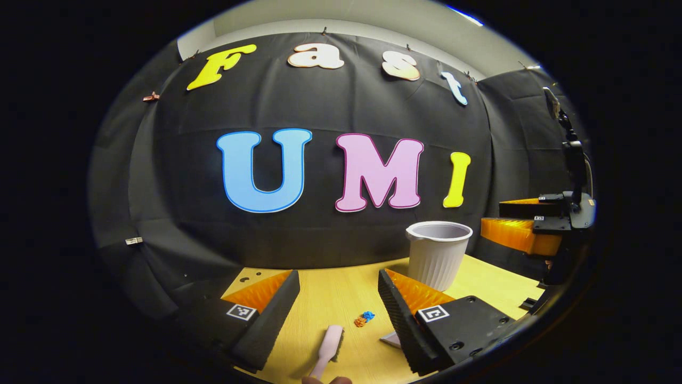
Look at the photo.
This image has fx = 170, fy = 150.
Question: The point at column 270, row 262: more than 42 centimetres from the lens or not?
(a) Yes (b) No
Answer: (a) Yes

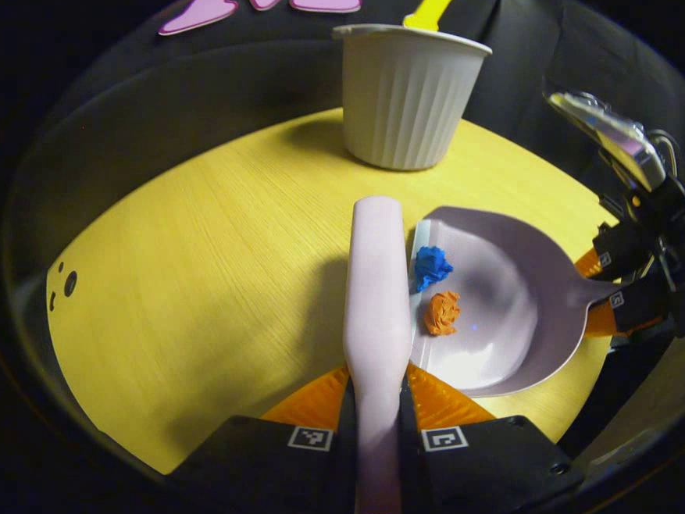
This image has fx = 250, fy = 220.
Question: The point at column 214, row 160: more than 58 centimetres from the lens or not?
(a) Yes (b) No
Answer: (b) No

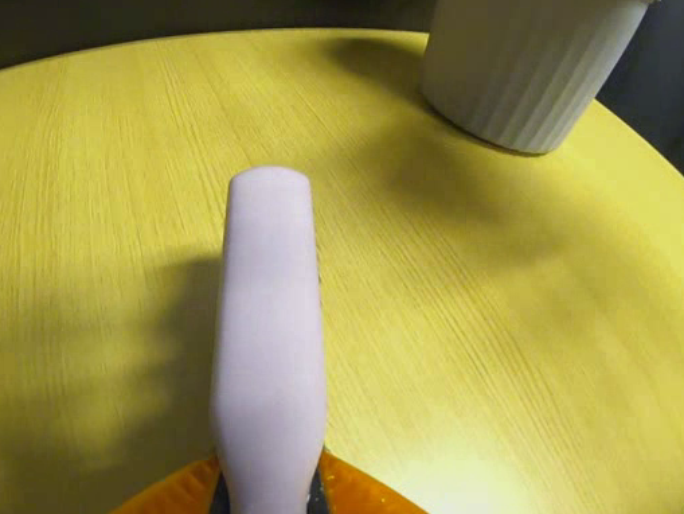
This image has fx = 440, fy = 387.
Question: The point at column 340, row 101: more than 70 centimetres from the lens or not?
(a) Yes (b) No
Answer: (b) No

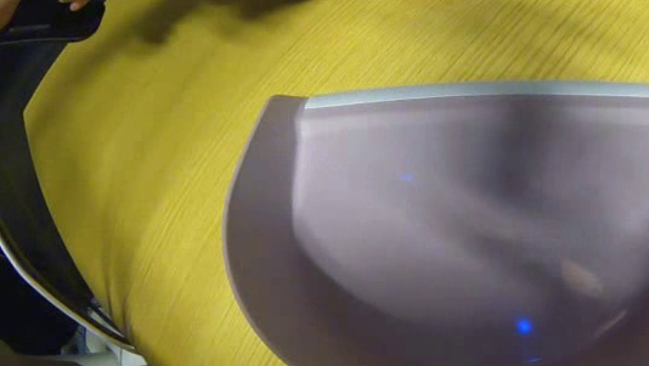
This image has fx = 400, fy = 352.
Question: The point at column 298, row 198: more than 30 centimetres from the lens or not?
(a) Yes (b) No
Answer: (b) No

